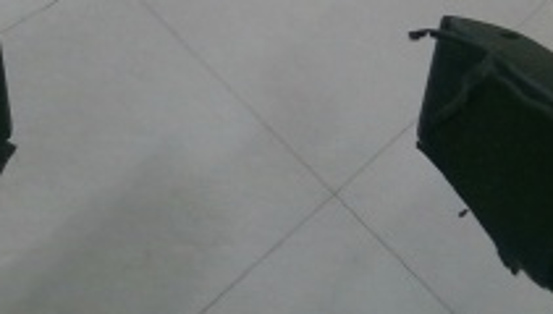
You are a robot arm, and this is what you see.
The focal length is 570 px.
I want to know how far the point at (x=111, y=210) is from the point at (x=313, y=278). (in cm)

That's roughly 4.9 cm.

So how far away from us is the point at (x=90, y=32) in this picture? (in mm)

That's 151 mm.

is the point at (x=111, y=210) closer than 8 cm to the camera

No

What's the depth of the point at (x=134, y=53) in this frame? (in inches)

Its depth is about 5.9 in.

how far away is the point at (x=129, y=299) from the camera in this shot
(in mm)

It's about 125 mm away.

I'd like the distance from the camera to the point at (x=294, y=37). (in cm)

Approximately 16.3 cm.

